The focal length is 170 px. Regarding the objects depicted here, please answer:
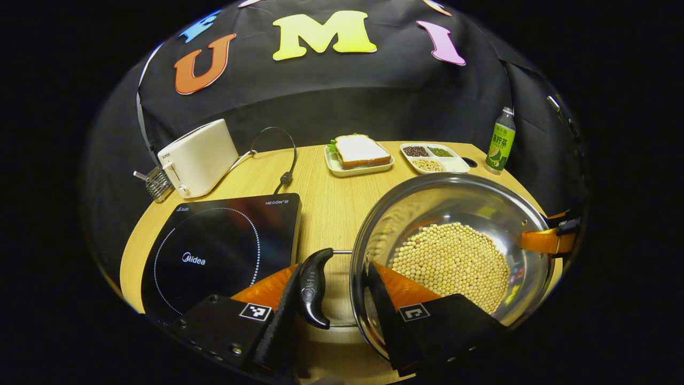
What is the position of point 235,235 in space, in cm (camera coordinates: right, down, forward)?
(-12.1, 5.2, 16.6)

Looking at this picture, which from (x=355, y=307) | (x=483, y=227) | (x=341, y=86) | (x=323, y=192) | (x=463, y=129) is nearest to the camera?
(x=355, y=307)

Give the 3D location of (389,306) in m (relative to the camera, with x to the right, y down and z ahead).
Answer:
(0.028, 0.072, 0.075)

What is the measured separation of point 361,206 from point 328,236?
0.253 ft

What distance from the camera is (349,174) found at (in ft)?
1.08

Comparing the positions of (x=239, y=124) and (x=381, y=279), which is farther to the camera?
(x=239, y=124)

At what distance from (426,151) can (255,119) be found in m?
0.52

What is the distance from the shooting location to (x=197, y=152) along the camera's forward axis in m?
0.26

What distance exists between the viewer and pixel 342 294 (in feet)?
0.50

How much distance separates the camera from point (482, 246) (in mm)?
160

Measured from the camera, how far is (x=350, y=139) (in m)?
0.39

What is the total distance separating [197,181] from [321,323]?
383 mm

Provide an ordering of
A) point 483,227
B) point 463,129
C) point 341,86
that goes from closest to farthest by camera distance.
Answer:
point 483,227 < point 341,86 < point 463,129

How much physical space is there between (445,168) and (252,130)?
0.57m

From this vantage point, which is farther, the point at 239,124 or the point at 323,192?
the point at 239,124

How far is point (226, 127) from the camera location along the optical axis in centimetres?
36.7

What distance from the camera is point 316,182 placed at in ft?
1.07

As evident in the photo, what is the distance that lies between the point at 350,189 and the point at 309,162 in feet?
0.51

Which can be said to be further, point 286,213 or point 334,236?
point 334,236

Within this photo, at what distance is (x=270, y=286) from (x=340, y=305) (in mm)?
88

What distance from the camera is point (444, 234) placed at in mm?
188

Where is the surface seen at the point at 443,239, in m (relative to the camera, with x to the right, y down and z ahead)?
(0.130, 0.063, 0.182)

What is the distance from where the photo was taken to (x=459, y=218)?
197 millimetres
